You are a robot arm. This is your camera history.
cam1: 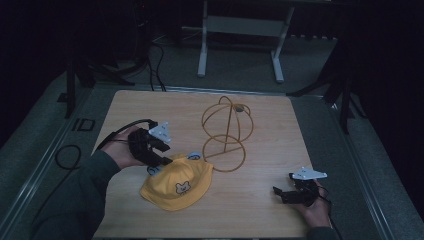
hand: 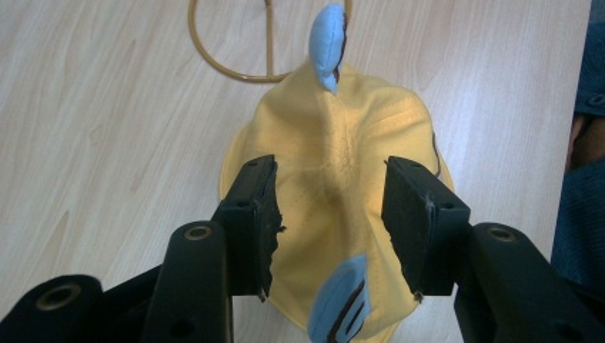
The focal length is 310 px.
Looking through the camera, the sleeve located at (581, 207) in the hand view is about 26 centimeters away.
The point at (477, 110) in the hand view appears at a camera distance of 27 centimeters.
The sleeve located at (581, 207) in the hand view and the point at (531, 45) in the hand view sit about 15 centimeters from each other.
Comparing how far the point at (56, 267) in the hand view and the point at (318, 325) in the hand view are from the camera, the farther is the point at (56, 267) in the hand view.
